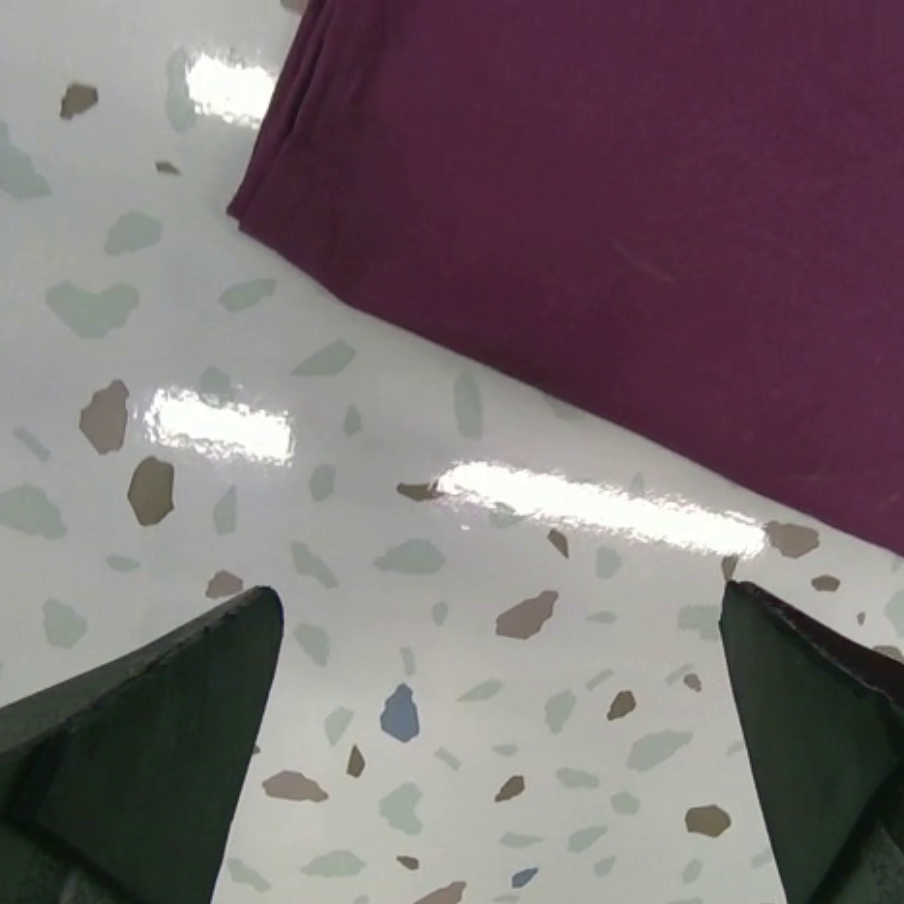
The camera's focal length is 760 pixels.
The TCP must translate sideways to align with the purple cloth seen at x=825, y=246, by 8.9 cm right.
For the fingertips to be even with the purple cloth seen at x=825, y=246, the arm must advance 10.8 cm.
